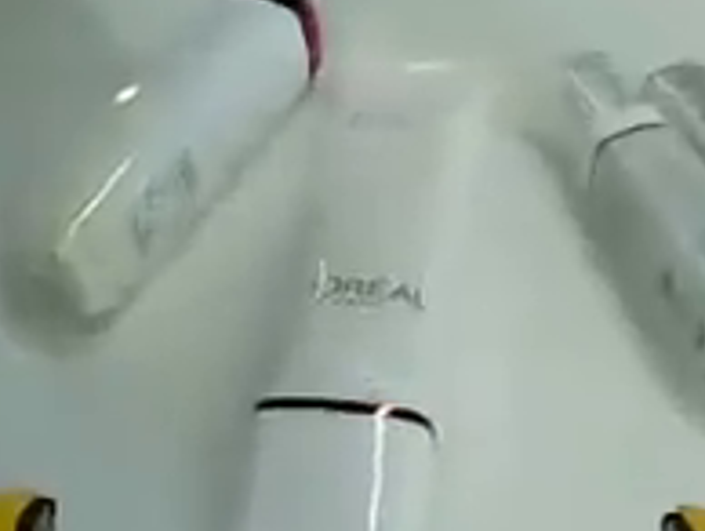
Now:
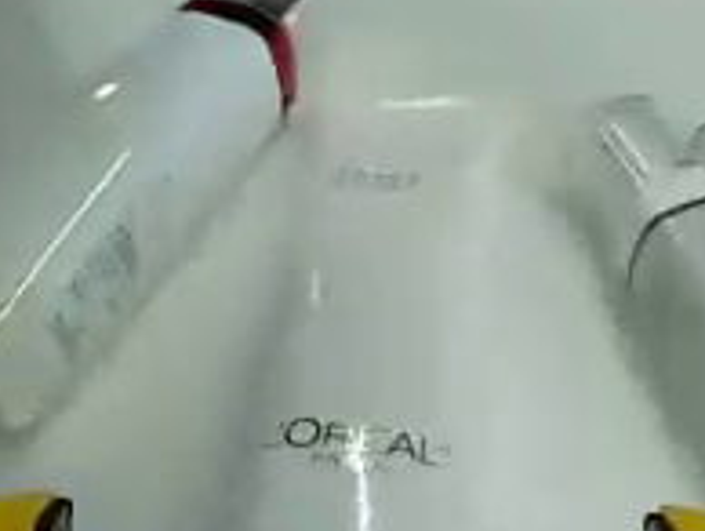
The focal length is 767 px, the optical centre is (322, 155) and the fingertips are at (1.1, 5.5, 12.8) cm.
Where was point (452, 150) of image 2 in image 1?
[447, 102]
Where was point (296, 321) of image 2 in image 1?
[317, 232]
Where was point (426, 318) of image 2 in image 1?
[420, 220]
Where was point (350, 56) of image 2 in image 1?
[365, 31]
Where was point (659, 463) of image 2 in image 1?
[613, 338]
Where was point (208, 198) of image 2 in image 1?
[244, 149]
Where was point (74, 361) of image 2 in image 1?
[145, 258]
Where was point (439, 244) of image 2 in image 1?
[433, 172]
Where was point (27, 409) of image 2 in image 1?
[105, 297]
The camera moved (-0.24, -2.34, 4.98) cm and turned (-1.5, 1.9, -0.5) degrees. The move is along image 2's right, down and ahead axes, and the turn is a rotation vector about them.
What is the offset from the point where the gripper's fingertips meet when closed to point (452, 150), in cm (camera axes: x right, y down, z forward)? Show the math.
Match in image 1: (447, 102)
Lens distortion: small
Without the rotation = (447, 102) rotated by (1.5, -1.9, 0.5) degrees = (422, 83)
Shift in y = 83 − 150 = -67 px
Pixels from centre = 83 − 155 = -72 px
Depth = (focal length × move down − pixels from centre × move ahead) ÷ shift = (767 × (-2.34) − (-72) × 4.98) ÷ (-67) = (-1794.78 − (-358.56)) ÷ (-67) = -1436.22 ÷ (-67) = 21.4 cm
Right of the camera = (x − centre x) × depth ÷ focal length = (452 − 322) × 21.4 ÷ 767 = 3.6 cm
Down from the camera = (y − centre y) × depth ÷ focal length = (150 − 155) × 21.4 ÷ 767 = -0.1 cm
From the fingertips = (right, down, depth) − fingertips = (3.6, -0.1, 21.4) − (1.1, 5.5, 12.8) = (2.5, -5.6, 8.6) cm
Would closing now pinch that exact spot? no
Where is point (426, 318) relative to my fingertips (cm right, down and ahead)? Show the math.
Match in image 1: (420, 220)
Lens distortion: small
Without the rotation = (420, 220) rotated by (1.5, -1.9, 0.5) degrees = (394, 200)
Shift in y = 200 − 318 = -118 px
Pixels from centre = 200 − 155 = 45 px
Depth = (focal length × move down − pixels from centre × move ahead) ÷ shift = (767 × (-2.34) − 45 × 4.98) ÷ (-118) = (-1794.78 − 224.1) ÷ (-118) = -2018.88 ÷ (-118) = 17.1 cm
Right of the camera = (x − centre x) × depth ÷ focal length = (426 − 322) × 17.1 ÷ 767 = 2.3 cm
Down from the camera = (y − centre y) × depth ÷ focal length = (318 − 155) × 17.1 ÷ 767 = 3.6 cm
From the fingertips = (right, down, depth) − fingertips = (2.3, 3.6, 17.1) − (1.1, 5.5, 12.8) = (1.2, -1.9, 4.3) cm
Would closing now pinch that exact spot? no
